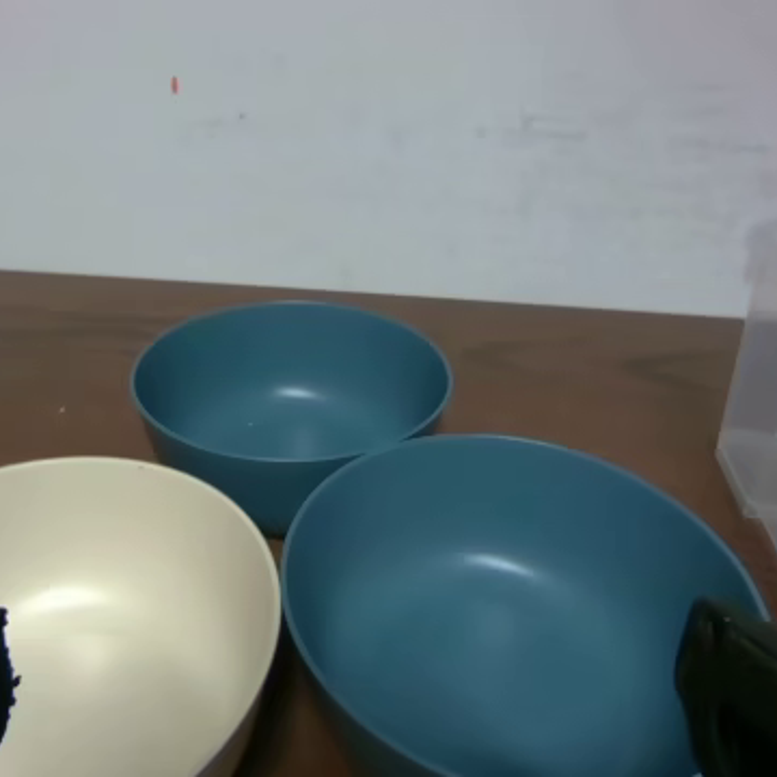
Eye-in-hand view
[request] For this image, determine the depth of the white bowl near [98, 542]. Give it in centimetres. Just the number.
[reply] 30.1
[request] Operator check: the white bowl left or right of TCP?
[reply] left
